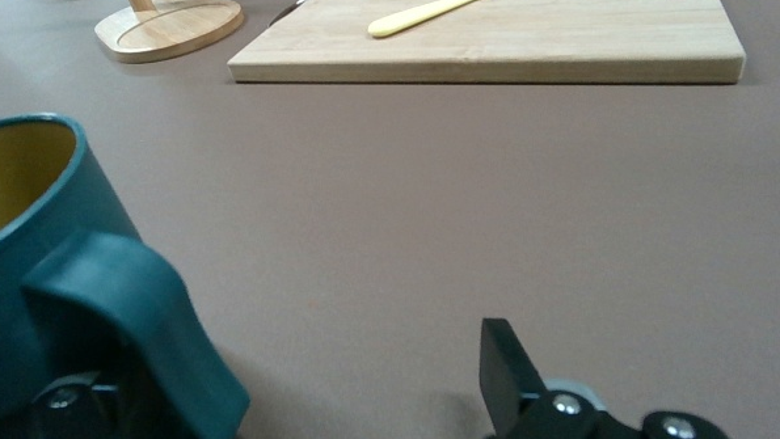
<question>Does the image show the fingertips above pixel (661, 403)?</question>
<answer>yes</answer>
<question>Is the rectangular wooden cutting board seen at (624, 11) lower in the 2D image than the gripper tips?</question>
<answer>no</answer>
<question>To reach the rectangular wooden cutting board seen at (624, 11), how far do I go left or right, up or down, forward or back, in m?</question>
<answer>right by 0.180 / up by 0.141 / forward by 0.180</answer>
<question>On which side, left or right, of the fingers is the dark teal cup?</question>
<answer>left</answer>
